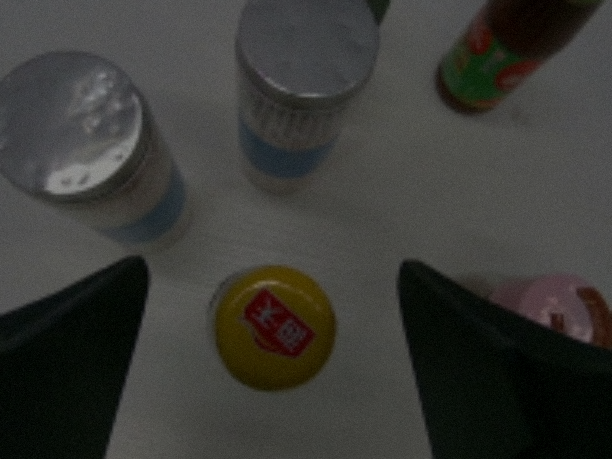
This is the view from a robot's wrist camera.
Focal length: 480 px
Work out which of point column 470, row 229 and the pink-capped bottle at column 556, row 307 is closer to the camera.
pink-capped bottle at column 556, row 307
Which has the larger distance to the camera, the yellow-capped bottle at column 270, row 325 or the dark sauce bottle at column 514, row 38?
dark sauce bottle
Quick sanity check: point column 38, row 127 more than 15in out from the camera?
nope
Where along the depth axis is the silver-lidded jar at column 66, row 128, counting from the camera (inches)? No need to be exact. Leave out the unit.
6
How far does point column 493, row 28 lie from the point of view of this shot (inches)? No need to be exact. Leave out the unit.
11
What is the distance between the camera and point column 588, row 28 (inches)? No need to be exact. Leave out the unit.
15
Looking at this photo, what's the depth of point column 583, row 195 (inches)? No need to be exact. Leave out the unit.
14
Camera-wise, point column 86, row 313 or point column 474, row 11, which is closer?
point column 86, row 313
